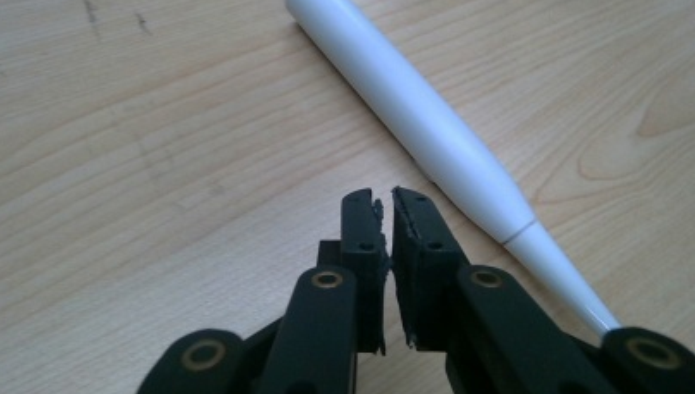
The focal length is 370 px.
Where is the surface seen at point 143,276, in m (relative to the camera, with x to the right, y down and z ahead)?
(-0.074, 0.029, 0.135)

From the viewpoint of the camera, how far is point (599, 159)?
17.4 centimetres

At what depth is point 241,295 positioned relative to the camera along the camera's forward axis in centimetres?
13.5

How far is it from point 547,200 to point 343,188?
8.9 centimetres

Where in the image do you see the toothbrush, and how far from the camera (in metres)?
(425, 123), 0.151 metres

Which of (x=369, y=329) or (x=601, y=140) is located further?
(x=601, y=140)

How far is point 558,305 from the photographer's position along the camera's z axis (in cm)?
14.6

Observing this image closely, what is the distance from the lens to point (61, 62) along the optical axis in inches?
6.63

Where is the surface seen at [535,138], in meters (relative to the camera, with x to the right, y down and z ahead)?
(0.088, -0.027, 0.175)

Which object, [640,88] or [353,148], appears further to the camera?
[640,88]

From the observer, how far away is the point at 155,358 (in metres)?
0.12

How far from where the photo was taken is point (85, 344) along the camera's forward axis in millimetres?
124

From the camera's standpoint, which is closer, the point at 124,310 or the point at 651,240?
the point at 124,310

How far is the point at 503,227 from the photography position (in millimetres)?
143

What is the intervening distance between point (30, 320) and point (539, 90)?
0.23m

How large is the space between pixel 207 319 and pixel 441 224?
3.62 inches

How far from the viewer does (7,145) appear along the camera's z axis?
0.493ft
